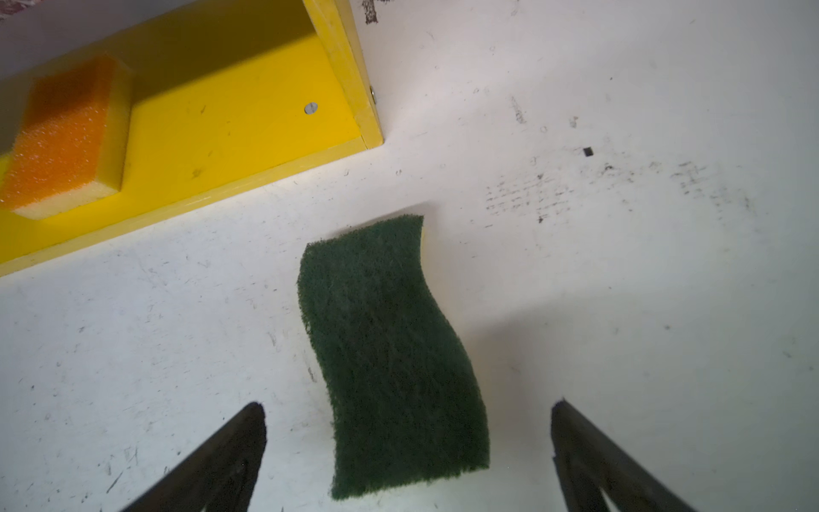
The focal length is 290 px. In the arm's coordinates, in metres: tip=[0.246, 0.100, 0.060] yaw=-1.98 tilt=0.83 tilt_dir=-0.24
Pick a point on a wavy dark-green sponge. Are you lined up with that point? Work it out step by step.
Wavy dark-green sponge: pixel (390, 354)
Spot straight below the gripper: (418, 403)
Error right in the image ≈ -0.012 m
Error up in the image ≈ 0.019 m
Image right, in the arm's axes = (cos(yaw), sin(yaw)) = (cos(-1.98), sin(-1.98)) = (-0.398, -0.917)
Image up, in the arm's axes = (-sin(yaw), cos(yaw)) = (0.917, -0.398)
Move = error right × image right + error up × image up = -0.012 × (-0.398, -0.917) + 0.019 × (0.917, -0.398) = (0.022, 0.003) m
Goal = tip + move = (0.246, 0.100) + (0.022, 0.003) = (0.268, 0.103) m
Distance to move = √(0.022² + 0.003²) = 0.022 m
Lined up (within 0.02 m)? 0.022 ≥ 0.02, so no
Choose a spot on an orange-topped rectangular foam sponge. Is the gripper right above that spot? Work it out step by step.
Orange-topped rectangular foam sponge: pixel (69, 114)
Spot straight below the gripper: (418, 403)
Error right in the image ≈ -0.249 m
Error up in the image ≈ 0.175 m
Image right, in the arm's axes = (cos(yaw), sin(yaw)) = (cos(-1.98), sin(-1.98)) = (-0.398, -0.917)
Image up, in the arm's axes = (-sin(yaw), cos(yaw)) = (0.917, -0.398)
Move = error right × image right + error up × image up = -0.249 × (-0.398, -0.917) + 0.175 × (0.917, -0.398) = (0.260, 0.159) m
Goal = tip + move = (0.246, 0.100) + (0.260, 0.159) = (0.506, 0.259) m
Distance to move = √(0.260² + 0.159²) = 0.305 m
Lined up (within 0.02 m)? 0.305 ≥ 0.02, so no
